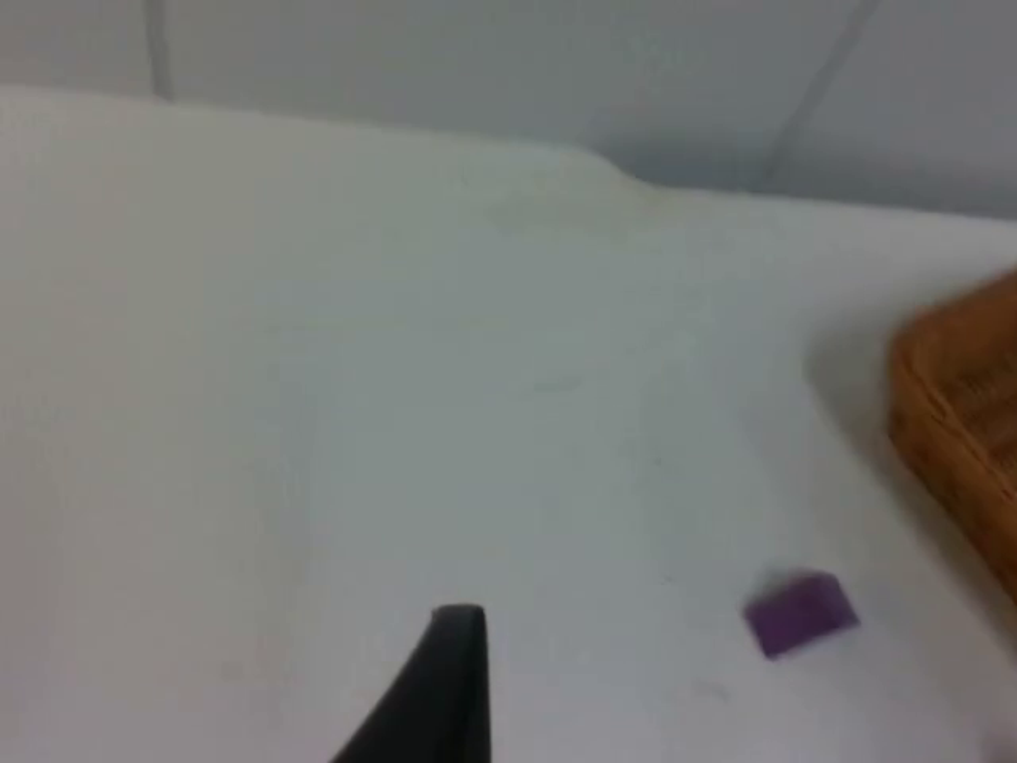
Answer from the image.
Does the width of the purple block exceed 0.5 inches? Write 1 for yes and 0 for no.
1
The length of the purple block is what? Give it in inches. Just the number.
1.9
